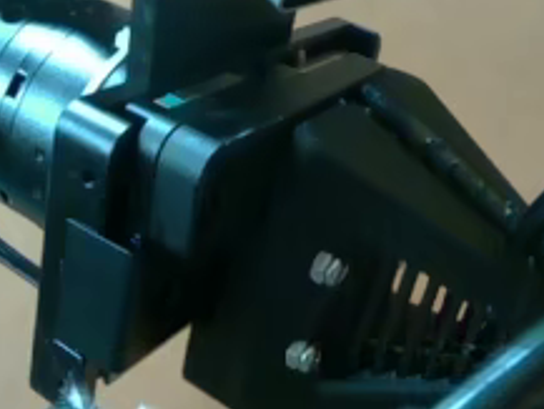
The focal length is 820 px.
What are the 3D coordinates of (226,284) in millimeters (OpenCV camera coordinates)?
(-9, 15, 159)

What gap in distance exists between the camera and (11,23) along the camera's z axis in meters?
0.180

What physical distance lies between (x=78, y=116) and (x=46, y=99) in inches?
1.46

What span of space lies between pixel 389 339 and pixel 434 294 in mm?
13

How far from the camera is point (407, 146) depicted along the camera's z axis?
0.520 feet

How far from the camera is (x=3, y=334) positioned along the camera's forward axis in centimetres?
96.4

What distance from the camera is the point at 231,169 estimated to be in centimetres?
13.2

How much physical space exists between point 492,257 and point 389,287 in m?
0.022

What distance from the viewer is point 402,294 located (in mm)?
157

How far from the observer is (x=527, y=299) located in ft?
0.471

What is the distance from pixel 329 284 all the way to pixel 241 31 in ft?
0.174

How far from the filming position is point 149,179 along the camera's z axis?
13.3 cm

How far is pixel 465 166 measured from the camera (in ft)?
0.515

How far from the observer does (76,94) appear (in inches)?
6.58

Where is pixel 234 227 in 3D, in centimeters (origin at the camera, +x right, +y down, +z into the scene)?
(-0.7, 0.4, 14.3)

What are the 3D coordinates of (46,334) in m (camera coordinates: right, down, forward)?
(-0.042, 0.024, 0.153)

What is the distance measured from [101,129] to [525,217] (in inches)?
3.12

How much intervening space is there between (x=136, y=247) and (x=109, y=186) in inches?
0.47
